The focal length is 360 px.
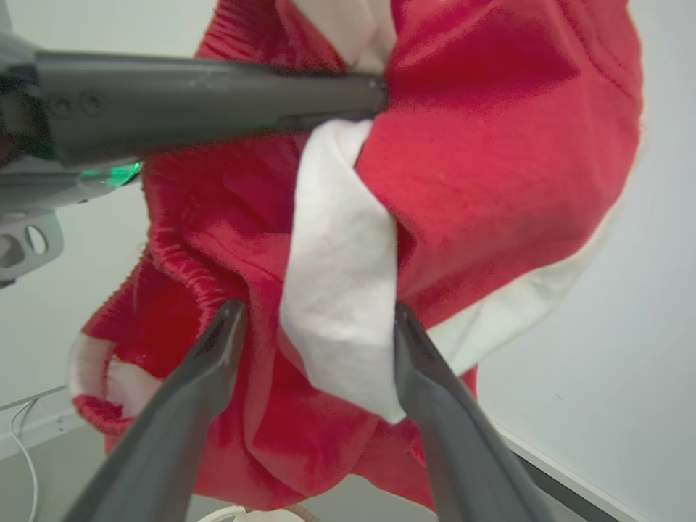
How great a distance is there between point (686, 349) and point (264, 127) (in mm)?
636

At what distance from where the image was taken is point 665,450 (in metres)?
0.513

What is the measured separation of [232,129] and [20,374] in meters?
0.964

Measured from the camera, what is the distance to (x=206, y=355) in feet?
0.260

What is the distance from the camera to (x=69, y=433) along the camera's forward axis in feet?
2.547

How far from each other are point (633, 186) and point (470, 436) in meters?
0.577

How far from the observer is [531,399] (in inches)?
25.74

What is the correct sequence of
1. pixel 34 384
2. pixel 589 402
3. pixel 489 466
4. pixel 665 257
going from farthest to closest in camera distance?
pixel 34 384 → pixel 589 402 → pixel 665 257 → pixel 489 466

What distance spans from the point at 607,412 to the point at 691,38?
1.700 feet

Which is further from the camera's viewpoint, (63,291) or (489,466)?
(63,291)

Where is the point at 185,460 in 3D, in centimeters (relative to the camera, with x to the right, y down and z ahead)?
(-3.0, 3.7, 6.1)

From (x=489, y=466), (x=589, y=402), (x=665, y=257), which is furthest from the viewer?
(x=589, y=402)

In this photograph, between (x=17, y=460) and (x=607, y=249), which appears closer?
(x=607, y=249)

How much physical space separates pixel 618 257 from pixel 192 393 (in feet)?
2.028

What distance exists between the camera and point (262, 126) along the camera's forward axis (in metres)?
0.089

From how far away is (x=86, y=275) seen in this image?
0.617 metres

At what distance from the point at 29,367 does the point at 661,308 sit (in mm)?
1162

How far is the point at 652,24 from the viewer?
0.455 metres

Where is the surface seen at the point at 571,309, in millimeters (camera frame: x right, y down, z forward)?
(355, 79, 579)

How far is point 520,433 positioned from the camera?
2.224 feet

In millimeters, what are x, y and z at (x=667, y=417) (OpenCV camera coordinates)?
(462, 226, 507)

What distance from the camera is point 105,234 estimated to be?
0.615m

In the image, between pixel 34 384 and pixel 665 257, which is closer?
pixel 665 257
